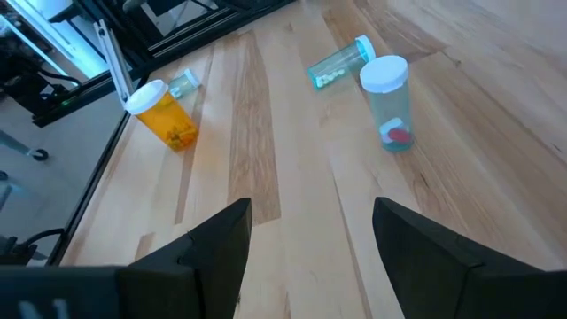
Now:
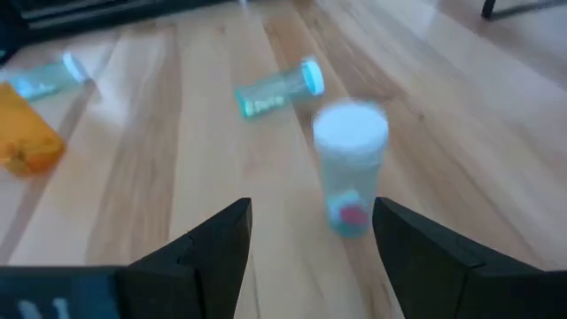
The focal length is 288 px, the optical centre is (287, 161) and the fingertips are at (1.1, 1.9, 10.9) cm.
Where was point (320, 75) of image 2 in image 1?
[370, 45]
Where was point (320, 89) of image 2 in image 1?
[372, 56]
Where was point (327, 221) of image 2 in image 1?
[381, 144]
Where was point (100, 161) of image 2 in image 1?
[222, 134]
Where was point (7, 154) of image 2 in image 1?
[168, 138]
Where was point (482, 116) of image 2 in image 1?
[514, 52]
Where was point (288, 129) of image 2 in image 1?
[350, 92]
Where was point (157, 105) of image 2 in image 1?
[251, 91]
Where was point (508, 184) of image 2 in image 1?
[532, 103]
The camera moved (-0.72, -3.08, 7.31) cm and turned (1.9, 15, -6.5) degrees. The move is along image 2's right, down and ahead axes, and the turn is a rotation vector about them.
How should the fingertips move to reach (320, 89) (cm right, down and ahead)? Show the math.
Match in image 1: (372, 56)
Lens distortion: small, but the shift is too small to rely on once the turn is undone
Estimated depth ≈ 21.0 cm
Right of the camera = (x - centre x) * depth / focal length = (320 - 287) * 21.0 / 288 = 2.4 cm
Down from the camera = (y - centre y) * depth / focal length = (89 - 161) * 21.0 / 288 = -5.2 cm
From the fingertips = (right, down, depth) - fingertips = (2.4, -5.2, 21.0) - (1.1, 1.9, 10.9) = (1.3, -7.1, 10.1) cm
Between the fingers? no
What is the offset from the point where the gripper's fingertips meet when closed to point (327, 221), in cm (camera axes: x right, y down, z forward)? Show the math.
Match in image 1: (381, 144)
Lens distortion: small
Without the rotation = (381, 144) rotated by (-1.9, -15, 6.5) degrees = (303, 160)
Shift in y = 160 - 221 = -61 px
Pixels from centre = 160 - 161 = -1 px
Depth = (focal length * move down - pixels from centre * move ahead) / shift = (288 * (-3.08) - (-1) * 7.31) / (-61) = (-887.04 - (-7.31)) / (-61) = -879.73 / (-61) = 14.4 cm
Right of the camera = (x - centre x) * depth / focal length = (327 - 287) * 14.4 / 288 = 2.0 cm
Down from the camera = (y - centre y) * depth / focal length = (221 - 161) * 14.4 / 288 = 3.0 cm
From the fingertips = (right, down, depth) - fingertips = (2.0, 3.0, 14.4) - (1.1, 1.9, 10.9) = (0.9, 1.1, 3.5) cm
Between the fingers? no
